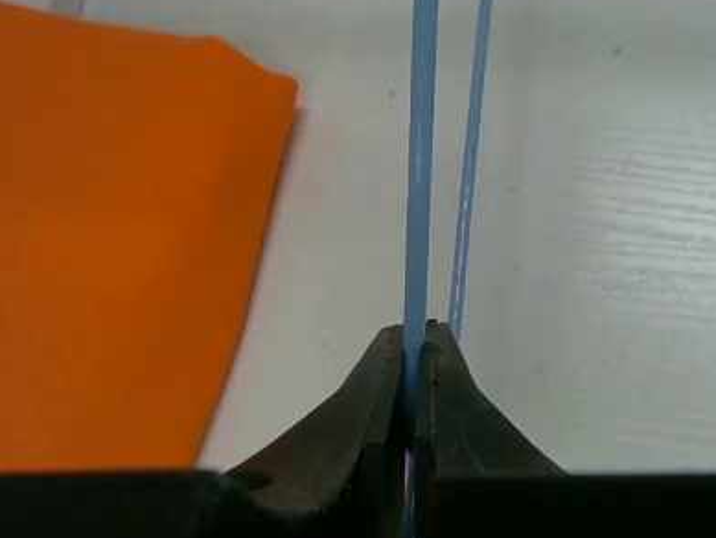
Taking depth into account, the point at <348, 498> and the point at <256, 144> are 22.3 centimeters apart.
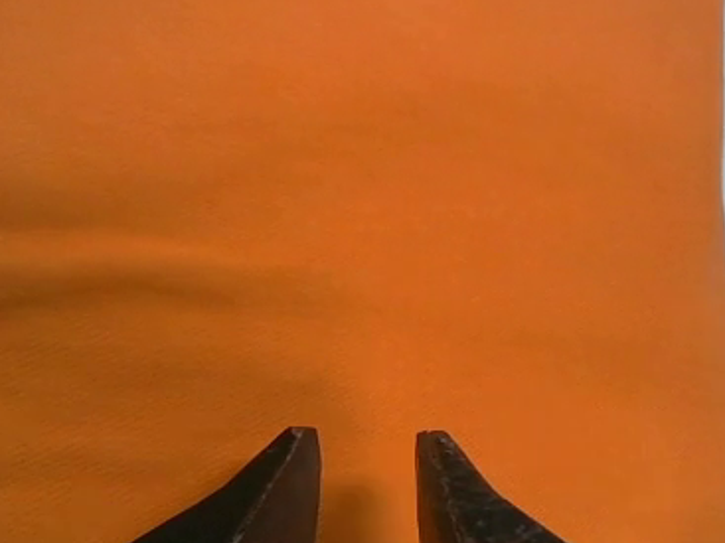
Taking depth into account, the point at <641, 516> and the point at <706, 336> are 5.8 centimeters apart.
